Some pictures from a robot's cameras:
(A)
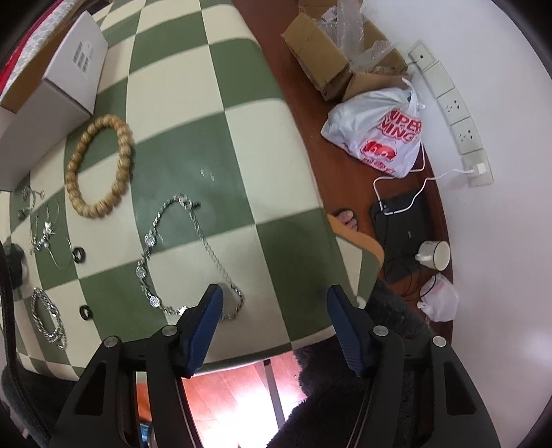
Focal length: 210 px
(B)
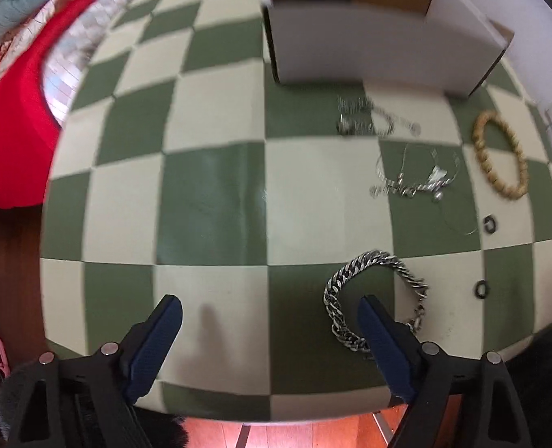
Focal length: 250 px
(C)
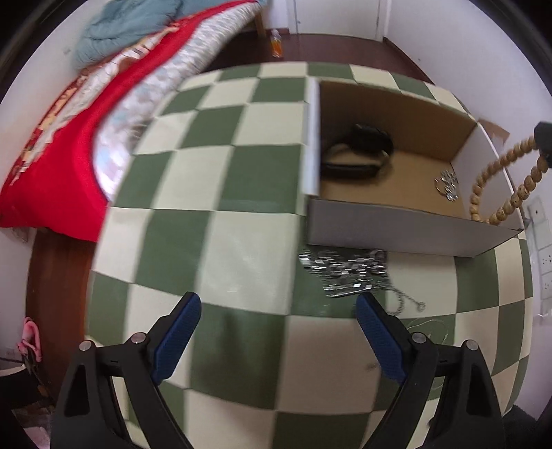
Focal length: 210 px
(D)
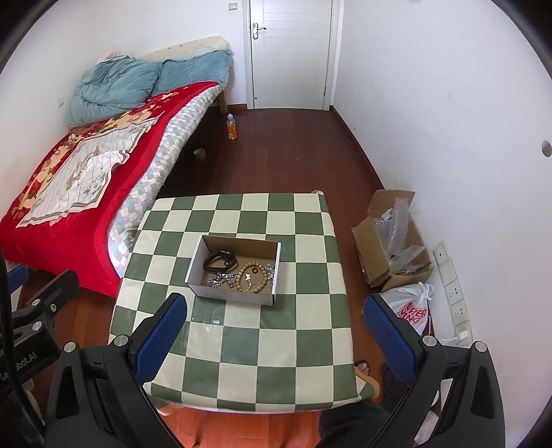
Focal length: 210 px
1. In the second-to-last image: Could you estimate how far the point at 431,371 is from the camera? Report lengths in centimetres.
4
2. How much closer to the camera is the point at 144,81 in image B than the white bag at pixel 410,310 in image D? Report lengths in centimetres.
45
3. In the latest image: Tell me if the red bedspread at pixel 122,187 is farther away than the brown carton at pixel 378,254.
Nope.
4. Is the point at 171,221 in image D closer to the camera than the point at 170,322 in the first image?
Nope.
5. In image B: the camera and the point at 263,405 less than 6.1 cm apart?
Nope.
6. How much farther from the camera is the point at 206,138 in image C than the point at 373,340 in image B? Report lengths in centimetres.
13
